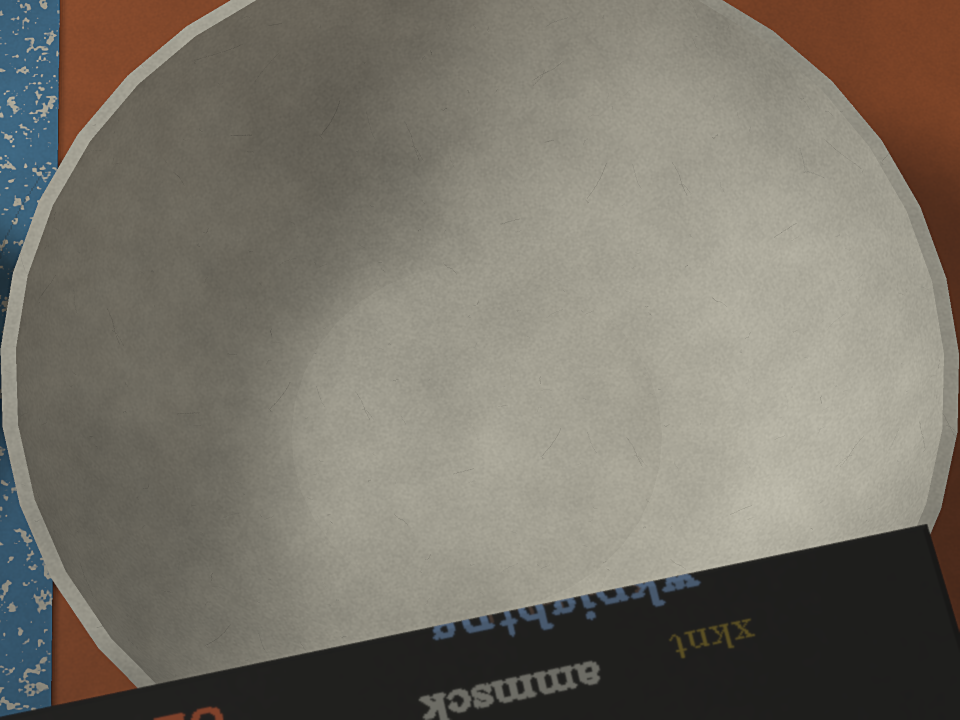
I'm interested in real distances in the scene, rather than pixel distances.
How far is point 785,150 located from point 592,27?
0.05 m

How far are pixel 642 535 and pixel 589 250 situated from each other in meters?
0.07

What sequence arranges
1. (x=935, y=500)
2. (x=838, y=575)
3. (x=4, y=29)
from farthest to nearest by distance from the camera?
(x=4, y=29) > (x=935, y=500) > (x=838, y=575)

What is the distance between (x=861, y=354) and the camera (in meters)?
0.57

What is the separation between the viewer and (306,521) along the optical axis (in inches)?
22.97

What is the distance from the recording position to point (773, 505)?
577 millimetres

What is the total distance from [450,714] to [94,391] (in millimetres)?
311

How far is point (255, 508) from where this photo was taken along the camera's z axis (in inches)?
22.96

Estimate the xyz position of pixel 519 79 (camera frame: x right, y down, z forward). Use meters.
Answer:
(0.009, -0.061, 0.603)

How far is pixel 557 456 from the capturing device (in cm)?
59.0

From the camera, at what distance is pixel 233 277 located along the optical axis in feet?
1.96

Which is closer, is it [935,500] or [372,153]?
[935,500]

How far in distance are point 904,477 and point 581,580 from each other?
7.2cm

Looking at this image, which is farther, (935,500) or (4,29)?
(4,29)

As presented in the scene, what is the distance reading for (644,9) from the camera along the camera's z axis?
58.8 centimetres

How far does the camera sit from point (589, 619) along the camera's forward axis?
0.895 feet

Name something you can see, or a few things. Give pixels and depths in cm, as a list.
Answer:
- bowl [461,323]: 60.2 cm

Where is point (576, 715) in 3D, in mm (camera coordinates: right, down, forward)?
(9, 34, 269)
